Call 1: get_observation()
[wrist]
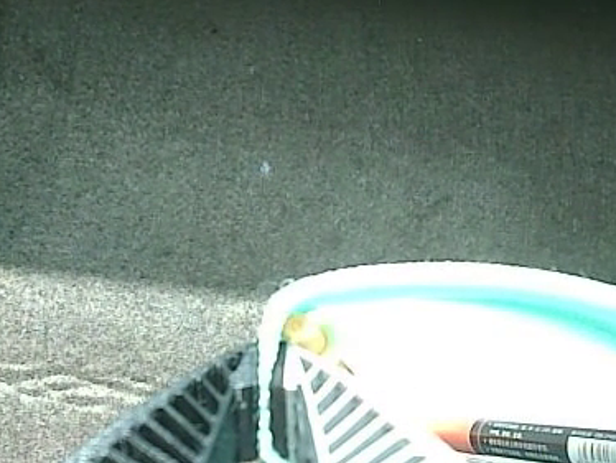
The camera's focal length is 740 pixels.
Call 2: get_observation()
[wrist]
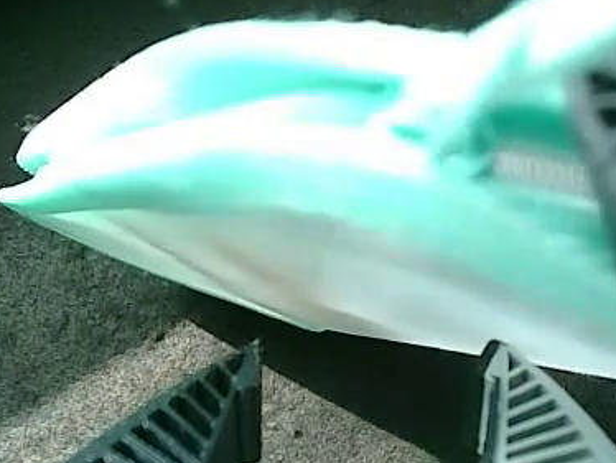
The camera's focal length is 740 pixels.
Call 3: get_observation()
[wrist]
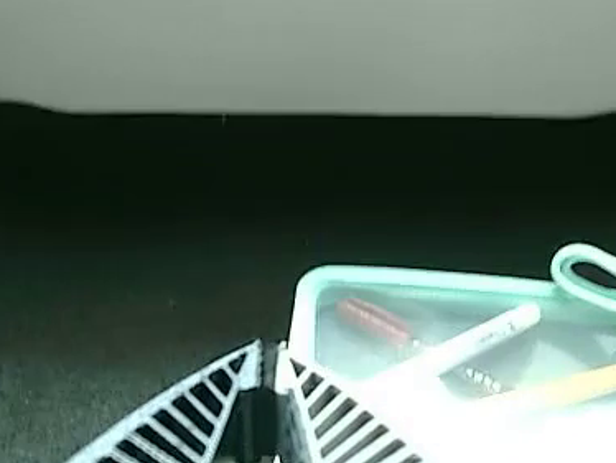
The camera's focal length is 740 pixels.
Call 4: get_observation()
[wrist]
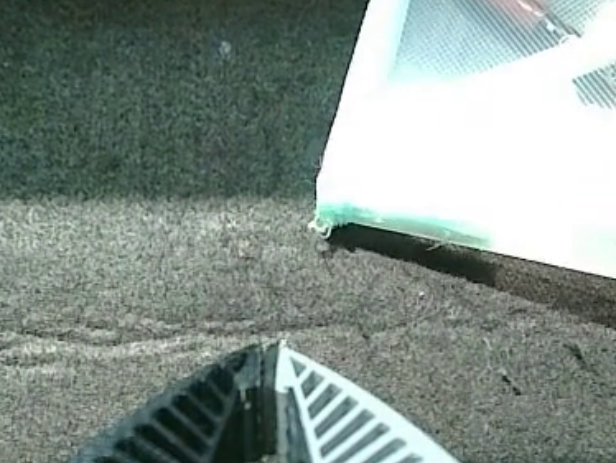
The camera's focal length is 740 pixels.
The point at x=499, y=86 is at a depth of 28.2 cm.
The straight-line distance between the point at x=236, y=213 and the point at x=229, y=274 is 2.2 cm.
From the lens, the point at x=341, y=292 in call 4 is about 25.9 cm away.
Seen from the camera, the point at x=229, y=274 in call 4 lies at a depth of 25.8 cm.
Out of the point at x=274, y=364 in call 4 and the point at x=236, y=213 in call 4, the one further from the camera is the point at x=236, y=213 in call 4.
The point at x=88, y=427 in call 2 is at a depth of 29.1 cm.
